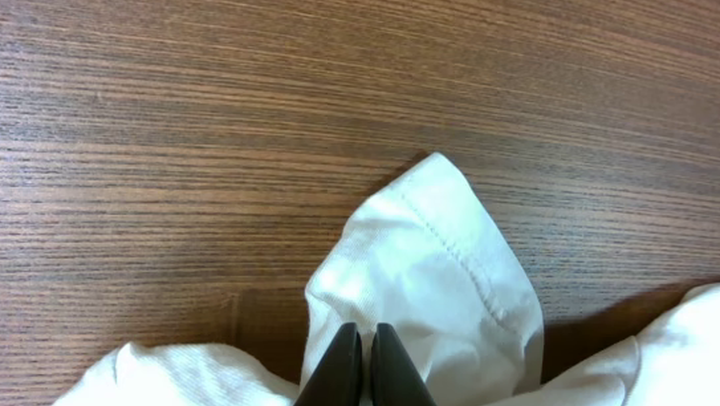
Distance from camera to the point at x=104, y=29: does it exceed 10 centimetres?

yes

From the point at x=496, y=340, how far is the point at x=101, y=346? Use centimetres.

approx. 14.0 centimetres

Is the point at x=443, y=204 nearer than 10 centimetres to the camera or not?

no

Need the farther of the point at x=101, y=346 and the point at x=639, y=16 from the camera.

the point at x=639, y=16

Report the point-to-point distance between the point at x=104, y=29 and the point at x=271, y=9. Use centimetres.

approx. 5.2 centimetres

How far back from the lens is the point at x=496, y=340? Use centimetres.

approx. 17.0 centimetres

